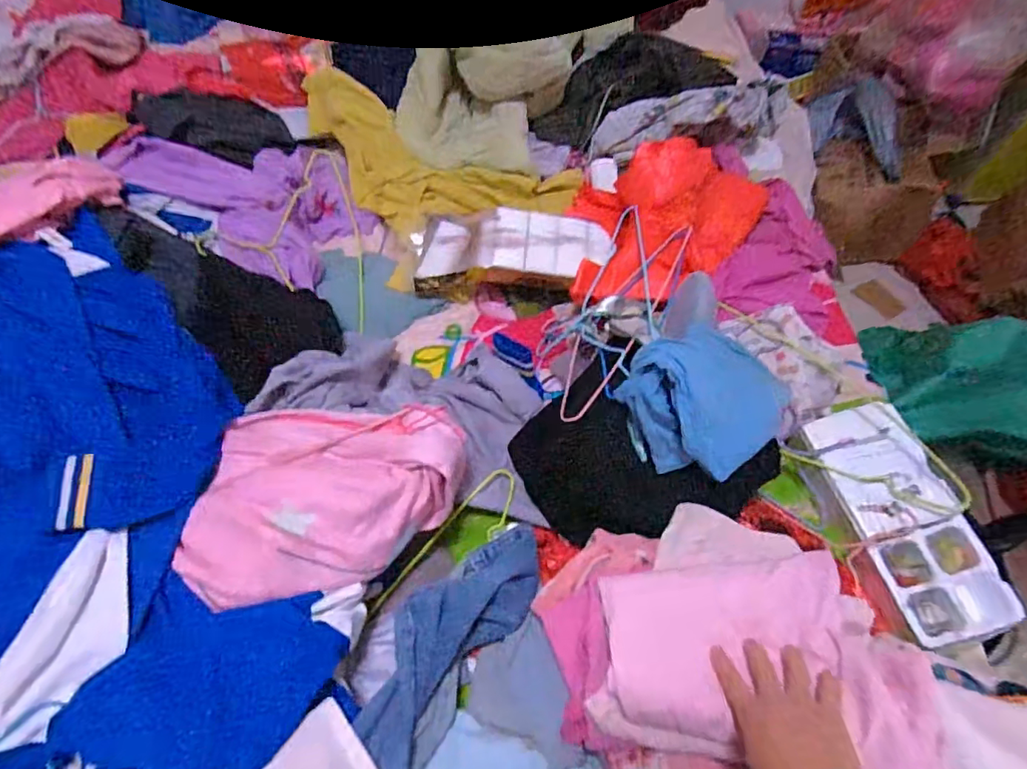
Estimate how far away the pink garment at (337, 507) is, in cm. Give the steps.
Opposite edges: (188, 516), (464, 476)
Real size: about 30.9 cm
Size in pixels = sqrt((464 - 188)^2 + (516 - 476)^2) = 279 px
Focal length: about 550 px
Depth = focal length * real size / size in pixels = 550 * 30.9 / 279 = 60.9 cm
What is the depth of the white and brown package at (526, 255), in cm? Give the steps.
Opposite edges: (418, 254), (615, 246)
Real size: about 30.9 cm
Size in pixels = sqrt((615 - 418)^2 + (254 - 246)^2) = 197 px
Depth = focal length * real size / size in pixels = 550 * 30.9 / 197 = 86.3 cm
